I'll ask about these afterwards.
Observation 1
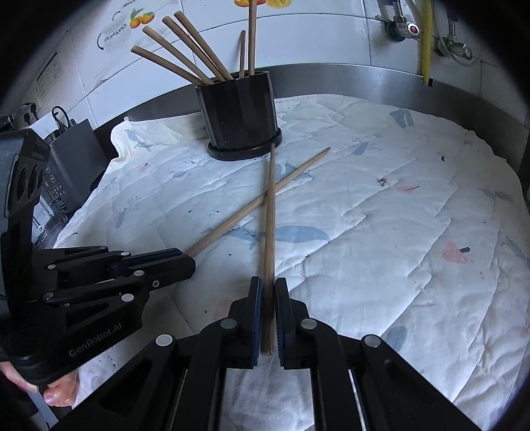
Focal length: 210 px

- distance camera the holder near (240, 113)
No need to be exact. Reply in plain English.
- It's roughly 23 centimetres from the lens.
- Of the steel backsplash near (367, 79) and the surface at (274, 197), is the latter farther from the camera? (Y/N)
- N
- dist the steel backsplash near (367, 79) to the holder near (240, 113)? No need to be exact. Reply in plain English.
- Close to 25 centimetres.
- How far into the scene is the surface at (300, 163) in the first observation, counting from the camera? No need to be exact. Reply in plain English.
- I'd estimate 24 centimetres.
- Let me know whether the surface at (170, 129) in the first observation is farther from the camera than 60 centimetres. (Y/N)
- N
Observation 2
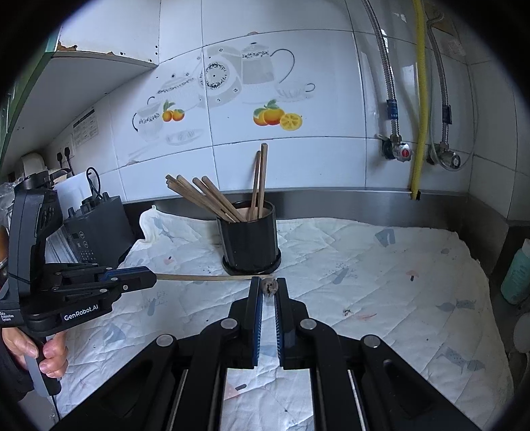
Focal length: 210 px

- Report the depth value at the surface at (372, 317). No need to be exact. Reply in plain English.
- Its depth is about 24 centimetres.
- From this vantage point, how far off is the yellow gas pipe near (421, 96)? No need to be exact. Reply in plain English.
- 27 centimetres.
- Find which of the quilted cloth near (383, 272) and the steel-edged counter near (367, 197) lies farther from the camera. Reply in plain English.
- The steel-edged counter, by depth.
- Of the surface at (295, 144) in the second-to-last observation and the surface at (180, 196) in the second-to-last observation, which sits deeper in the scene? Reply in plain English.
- The surface at (295, 144) in the second-to-last observation is more distant.
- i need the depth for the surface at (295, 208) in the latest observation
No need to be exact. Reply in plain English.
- I'd estimate 44 centimetres.
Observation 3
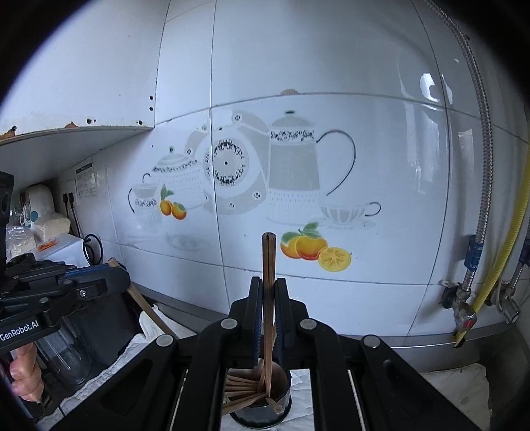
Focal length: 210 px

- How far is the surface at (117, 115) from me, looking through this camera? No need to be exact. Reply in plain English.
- Approximately 23 centimetres.
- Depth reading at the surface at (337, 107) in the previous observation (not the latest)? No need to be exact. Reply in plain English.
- Depth: 36 centimetres.
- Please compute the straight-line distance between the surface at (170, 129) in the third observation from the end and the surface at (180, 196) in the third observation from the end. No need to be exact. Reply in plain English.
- I get 23 centimetres.
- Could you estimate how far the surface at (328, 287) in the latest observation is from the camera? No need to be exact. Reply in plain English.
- Approximately 28 centimetres.
